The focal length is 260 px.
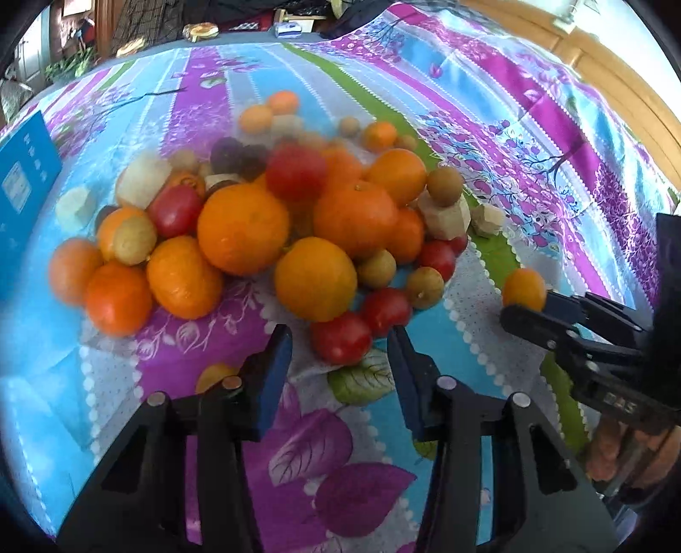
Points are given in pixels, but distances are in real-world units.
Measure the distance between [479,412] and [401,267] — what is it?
0.369ft

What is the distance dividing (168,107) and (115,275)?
10.46 inches

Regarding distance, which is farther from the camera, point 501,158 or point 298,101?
point 501,158

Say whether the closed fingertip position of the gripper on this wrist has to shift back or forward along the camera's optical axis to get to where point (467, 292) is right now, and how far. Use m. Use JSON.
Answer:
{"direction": "forward", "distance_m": 0.037}

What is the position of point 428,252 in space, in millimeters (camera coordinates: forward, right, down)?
(157, 58, -12)

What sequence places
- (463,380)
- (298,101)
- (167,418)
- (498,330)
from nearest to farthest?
(167,418) → (463,380) → (498,330) → (298,101)

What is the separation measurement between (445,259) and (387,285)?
43 mm

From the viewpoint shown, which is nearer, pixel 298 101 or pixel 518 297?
pixel 518 297

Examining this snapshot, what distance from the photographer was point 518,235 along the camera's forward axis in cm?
22.1

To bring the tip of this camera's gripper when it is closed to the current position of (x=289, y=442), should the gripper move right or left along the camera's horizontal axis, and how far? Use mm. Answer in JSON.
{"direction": "left", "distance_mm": 21}

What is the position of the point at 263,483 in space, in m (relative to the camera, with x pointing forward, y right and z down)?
(0.084, -0.032, 0.095)

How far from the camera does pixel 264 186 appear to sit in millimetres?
110

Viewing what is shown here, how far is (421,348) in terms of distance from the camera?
0.456ft

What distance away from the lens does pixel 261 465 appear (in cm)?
8.9

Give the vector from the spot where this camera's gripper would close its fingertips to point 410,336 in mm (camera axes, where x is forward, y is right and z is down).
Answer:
(12, 43, 3)

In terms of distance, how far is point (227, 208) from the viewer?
0.319 ft

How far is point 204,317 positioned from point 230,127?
195 millimetres

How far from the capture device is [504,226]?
0.222 m

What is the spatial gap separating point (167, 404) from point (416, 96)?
1.743ft

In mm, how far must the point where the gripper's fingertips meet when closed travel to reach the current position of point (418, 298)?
50

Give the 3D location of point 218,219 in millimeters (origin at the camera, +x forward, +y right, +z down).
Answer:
(97, -48, -21)

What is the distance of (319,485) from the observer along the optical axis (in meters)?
0.089

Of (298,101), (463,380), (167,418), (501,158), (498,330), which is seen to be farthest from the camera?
(501,158)

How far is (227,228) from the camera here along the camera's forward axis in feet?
0.318

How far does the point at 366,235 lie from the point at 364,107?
0.888 ft

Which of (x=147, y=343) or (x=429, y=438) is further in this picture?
(x=147, y=343)

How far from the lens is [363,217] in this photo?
120 mm
